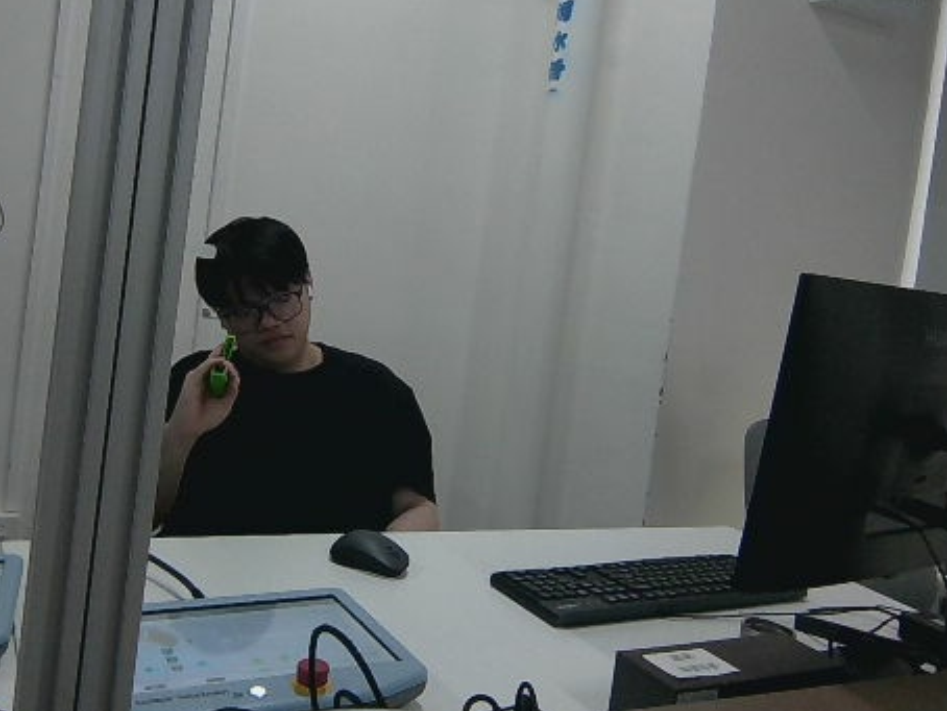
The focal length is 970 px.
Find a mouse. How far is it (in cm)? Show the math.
Location: (368, 551)
Endpoints: (336, 542), (407, 561)
Span in the image = sqrt((407 - 336)^2 + (561 - 542)^2) = 73 px
Real span ≈ 9.5 cm
Depth = focal length * real span / span in the image = 970 * 9.5 / 73 = 126.2 cm
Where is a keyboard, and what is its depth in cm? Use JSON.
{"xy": [660, 586], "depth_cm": 127.9}
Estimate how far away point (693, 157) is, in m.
2.305
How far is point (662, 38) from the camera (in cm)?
243.5
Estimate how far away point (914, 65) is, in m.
2.616
